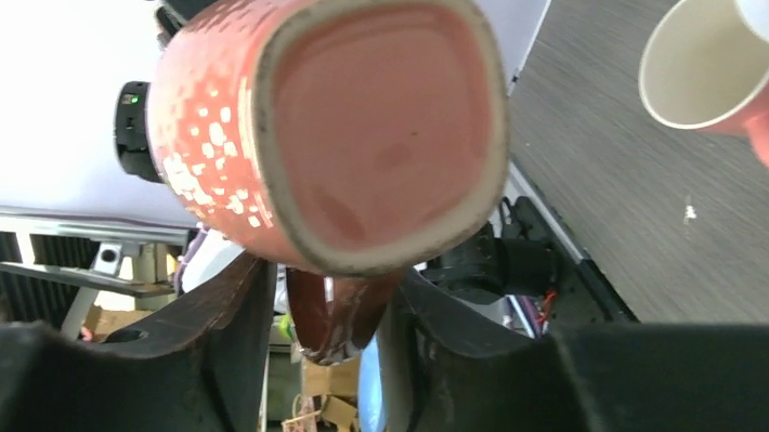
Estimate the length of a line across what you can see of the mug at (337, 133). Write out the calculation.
Real size ≈ 5.6 cm
Opposite edges: (220, 230), (482, 14)
Size in pixels = sqrt((482 - 220)^2 + (230 - 14)^2) = 340 px
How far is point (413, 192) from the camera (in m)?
0.072
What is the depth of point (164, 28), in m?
0.204
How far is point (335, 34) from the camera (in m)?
0.063
